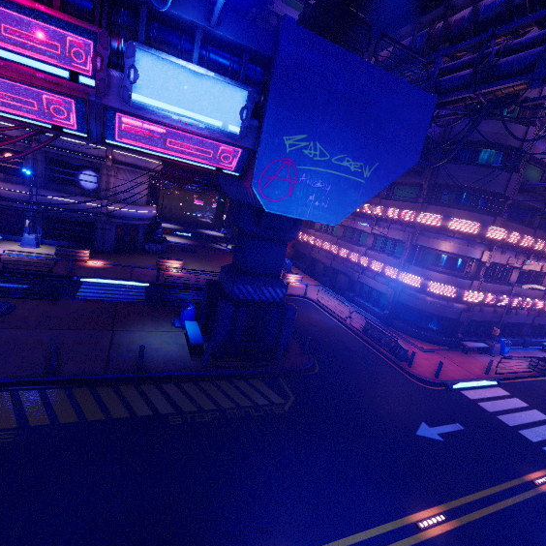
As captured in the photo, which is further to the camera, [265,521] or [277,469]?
[277,469]

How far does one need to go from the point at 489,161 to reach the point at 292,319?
17980 millimetres

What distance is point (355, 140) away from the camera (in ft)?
39.6

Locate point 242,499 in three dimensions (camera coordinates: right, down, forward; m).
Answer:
(-0.81, 6.21, 8.53)

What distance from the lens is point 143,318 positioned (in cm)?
1767

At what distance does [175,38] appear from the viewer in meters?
9.55

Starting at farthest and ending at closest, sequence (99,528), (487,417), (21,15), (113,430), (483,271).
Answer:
(483,271)
(487,417)
(113,430)
(21,15)
(99,528)

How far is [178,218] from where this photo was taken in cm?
6693

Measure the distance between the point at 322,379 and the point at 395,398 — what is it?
3675 mm

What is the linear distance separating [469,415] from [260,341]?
10.9 m

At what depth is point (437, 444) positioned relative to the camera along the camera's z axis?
481 inches

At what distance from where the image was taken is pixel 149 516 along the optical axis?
25.2 ft

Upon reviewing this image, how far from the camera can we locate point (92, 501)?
7.79 m

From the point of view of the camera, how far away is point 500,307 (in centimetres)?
2443

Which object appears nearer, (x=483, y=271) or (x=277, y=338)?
(x=277, y=338)

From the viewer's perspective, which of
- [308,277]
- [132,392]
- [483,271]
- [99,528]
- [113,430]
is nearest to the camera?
[99,528]

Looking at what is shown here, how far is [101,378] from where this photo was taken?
12.1 m

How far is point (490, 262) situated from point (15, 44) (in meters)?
28.1

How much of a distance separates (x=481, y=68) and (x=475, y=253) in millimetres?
12833

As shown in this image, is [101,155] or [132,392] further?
[101,155]

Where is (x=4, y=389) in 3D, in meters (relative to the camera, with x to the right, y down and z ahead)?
(-8.96, 3.91, 10.83)

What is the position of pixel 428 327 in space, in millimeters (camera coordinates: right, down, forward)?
(12184, 4277, 23578)

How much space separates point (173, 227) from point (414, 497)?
50800mm
